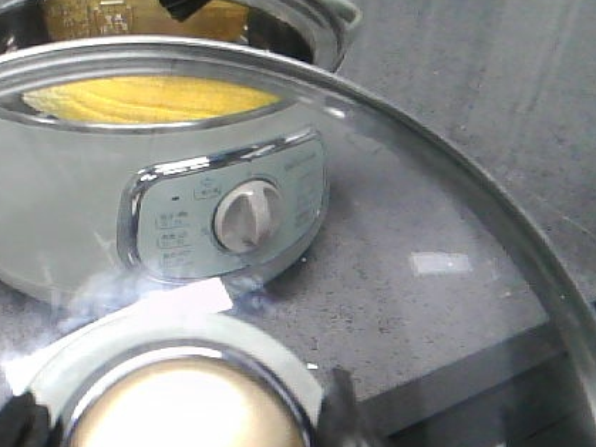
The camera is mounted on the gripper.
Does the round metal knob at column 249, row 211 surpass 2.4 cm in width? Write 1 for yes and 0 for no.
1
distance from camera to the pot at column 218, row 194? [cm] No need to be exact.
~35 cm.
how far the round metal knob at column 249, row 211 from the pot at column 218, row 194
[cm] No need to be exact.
~2 cm.
